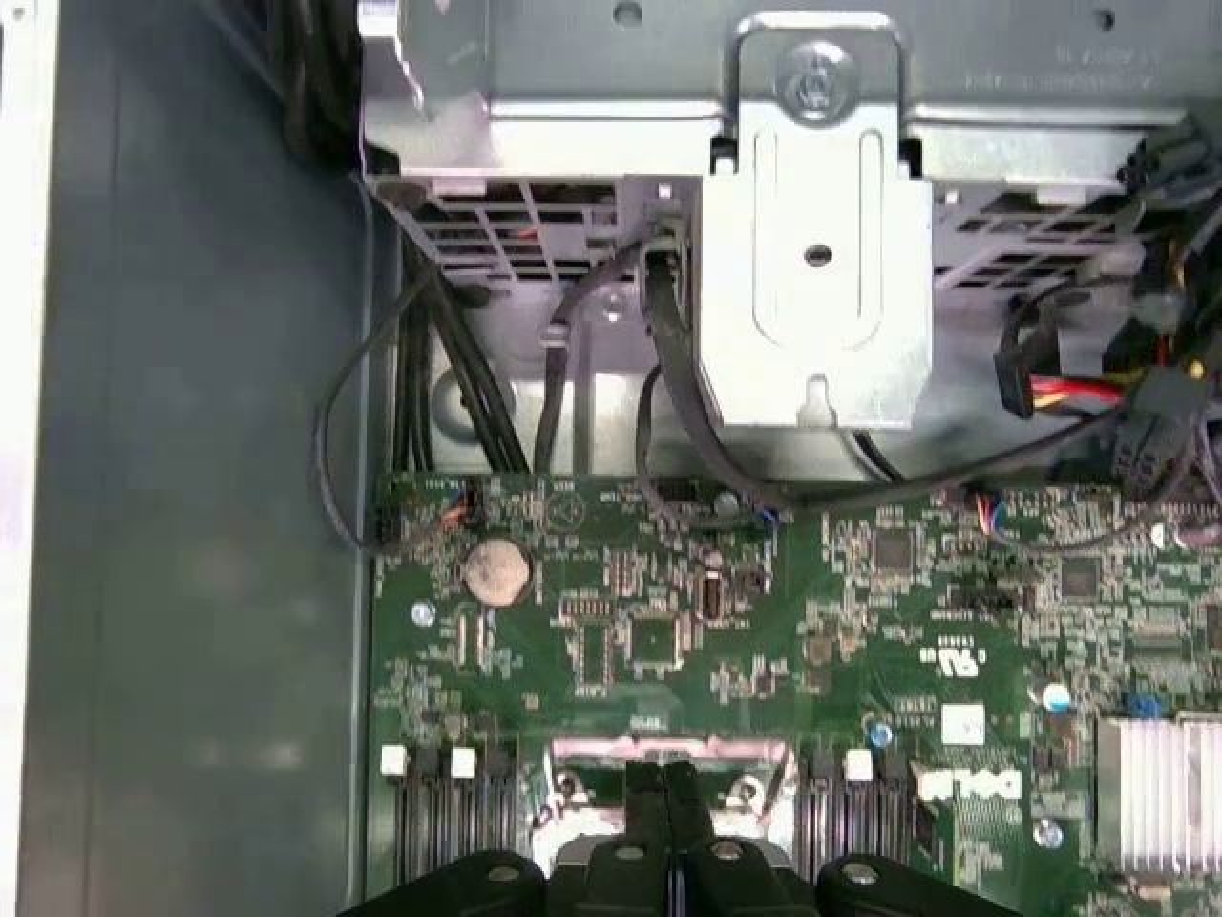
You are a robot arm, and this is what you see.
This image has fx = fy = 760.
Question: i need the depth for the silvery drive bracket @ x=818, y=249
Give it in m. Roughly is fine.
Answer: Approximately 0.16 meters.

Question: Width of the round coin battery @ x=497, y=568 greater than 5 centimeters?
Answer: No.

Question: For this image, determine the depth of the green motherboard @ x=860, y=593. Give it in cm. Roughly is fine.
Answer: Approximately 23 centimeters.

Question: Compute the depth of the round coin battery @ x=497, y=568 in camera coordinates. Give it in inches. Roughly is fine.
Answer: Approximately 9 inches.

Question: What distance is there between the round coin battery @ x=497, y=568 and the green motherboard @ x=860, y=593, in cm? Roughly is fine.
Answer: Approximately 11 centimeters.

